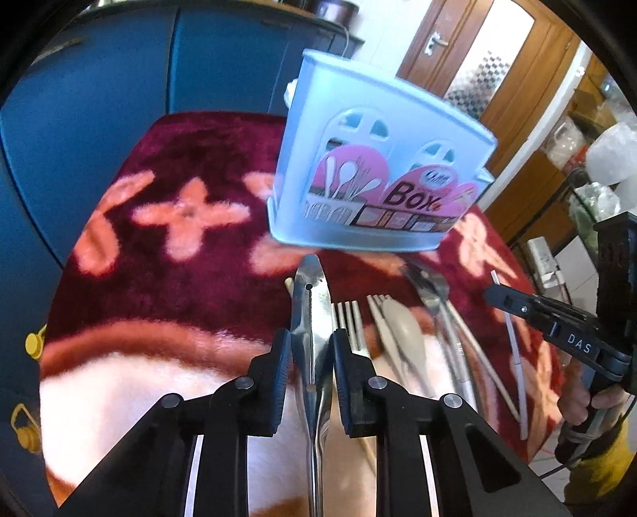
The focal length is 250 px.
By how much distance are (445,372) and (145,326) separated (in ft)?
0.687

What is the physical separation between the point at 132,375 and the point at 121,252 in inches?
3.73

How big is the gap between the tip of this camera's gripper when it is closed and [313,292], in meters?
0.024

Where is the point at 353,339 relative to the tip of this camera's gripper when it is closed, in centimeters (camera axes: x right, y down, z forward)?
(2.6, 0.9, 2.4)

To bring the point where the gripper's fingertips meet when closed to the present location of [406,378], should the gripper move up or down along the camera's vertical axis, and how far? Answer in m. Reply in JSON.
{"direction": "down", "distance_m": 0.036}

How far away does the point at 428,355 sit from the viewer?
16.4 centimetres

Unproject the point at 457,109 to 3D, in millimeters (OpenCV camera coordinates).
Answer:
(846, -963, 1024)

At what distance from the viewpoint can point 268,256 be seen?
18.2cm

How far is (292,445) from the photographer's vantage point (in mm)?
108

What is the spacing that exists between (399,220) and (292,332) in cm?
13.1

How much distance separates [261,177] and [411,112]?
168mm

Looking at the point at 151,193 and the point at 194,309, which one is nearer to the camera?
the point at 194,309

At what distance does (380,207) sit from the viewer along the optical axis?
176mm

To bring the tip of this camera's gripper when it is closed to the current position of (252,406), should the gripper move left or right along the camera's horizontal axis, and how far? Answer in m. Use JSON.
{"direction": "left", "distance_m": 0.020}

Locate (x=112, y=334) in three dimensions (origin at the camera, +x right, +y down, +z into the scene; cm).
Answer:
(-12.0, 3.7, 10.7)

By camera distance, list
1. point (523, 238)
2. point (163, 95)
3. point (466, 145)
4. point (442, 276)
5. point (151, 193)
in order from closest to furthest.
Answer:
point (466, 145) < point (151, 193) < point (442, 276) < point (163, 95) < point (523, 238)

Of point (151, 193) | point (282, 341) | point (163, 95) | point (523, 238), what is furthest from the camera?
point (523, 238)

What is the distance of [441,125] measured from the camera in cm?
11.9

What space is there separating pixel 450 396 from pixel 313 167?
0.459 ft

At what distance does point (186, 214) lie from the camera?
7.27 inches

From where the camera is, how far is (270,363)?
91 mm

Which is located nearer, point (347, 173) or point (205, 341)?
point (205, 341)

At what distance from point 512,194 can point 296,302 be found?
1.541 meters

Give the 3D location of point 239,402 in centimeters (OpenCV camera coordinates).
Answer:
(-2.4, 4.1, 6.8)

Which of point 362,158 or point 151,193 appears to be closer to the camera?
point 362,158

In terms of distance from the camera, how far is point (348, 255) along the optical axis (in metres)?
0.205

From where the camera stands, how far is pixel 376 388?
74mm
